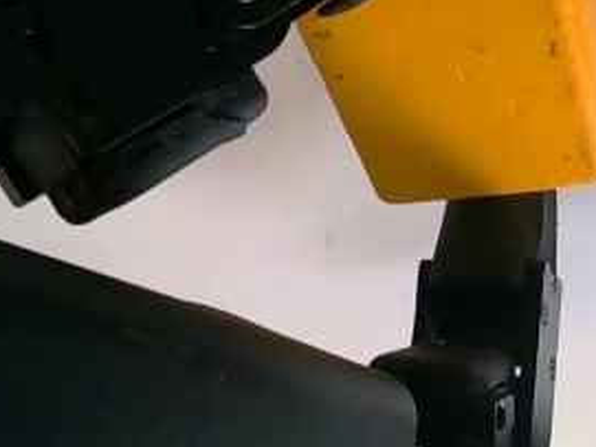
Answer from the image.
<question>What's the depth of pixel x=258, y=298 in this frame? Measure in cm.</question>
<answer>40.6 centimeters</answer>
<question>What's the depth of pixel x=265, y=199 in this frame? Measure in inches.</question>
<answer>13.6 inches</answer>
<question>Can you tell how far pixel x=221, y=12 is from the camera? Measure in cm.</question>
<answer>8.9 centimeters</answer>
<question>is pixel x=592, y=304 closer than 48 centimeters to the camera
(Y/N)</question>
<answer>Y</answer>
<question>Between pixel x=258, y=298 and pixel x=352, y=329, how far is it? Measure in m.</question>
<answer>0.047 meters</answer>
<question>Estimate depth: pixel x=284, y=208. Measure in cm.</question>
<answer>34.6 centimeters</answer>
